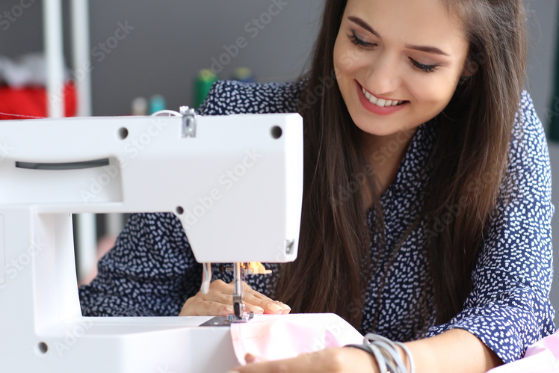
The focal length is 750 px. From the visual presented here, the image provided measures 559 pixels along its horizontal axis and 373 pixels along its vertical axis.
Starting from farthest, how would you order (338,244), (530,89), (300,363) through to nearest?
(530,89)
(338,244)
(300,363)

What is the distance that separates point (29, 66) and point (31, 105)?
19 cm

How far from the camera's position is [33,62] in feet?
9.82

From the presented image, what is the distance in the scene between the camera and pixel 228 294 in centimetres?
122

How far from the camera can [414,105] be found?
56.0 inches

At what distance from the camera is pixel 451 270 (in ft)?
4.89

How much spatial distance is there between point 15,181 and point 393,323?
822 mm

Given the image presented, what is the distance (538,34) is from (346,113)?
1.72 metres

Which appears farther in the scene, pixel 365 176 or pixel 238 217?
pixel 365 176

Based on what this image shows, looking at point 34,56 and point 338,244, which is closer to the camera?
point 338,244

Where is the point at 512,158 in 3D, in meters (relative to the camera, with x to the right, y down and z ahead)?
(0.46, -0.06, 1.50)

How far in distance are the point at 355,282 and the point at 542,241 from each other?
361 mm

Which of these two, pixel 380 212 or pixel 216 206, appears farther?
pixel 380 212

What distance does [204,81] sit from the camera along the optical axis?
297 centimetres

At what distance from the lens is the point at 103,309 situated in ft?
4.75

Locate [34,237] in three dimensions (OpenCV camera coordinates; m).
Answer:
(-0.34, 0.07, 1.05)

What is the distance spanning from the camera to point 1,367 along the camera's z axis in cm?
104

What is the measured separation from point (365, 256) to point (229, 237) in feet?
1.84

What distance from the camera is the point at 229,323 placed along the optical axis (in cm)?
107

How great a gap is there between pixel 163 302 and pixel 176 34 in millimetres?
1900

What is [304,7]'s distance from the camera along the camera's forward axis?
3122mm

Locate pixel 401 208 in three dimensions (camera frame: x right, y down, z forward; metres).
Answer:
(0.26, 0.05, 1.58)

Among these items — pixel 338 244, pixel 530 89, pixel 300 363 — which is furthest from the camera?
pixel 530 89
